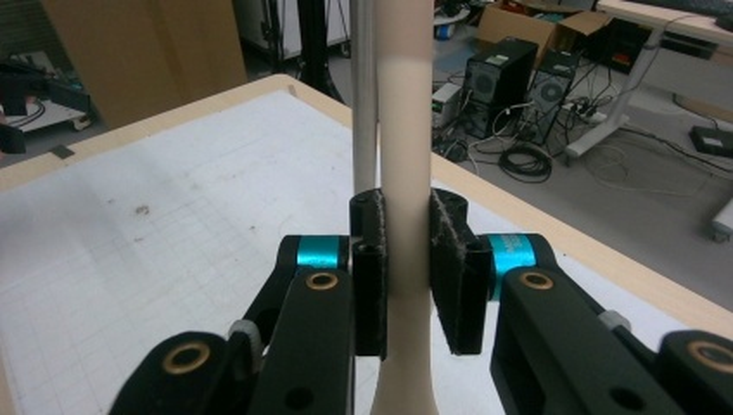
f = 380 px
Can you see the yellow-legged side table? no
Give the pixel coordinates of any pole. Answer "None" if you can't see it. [363, 85]
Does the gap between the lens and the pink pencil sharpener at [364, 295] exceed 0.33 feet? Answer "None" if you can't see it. None
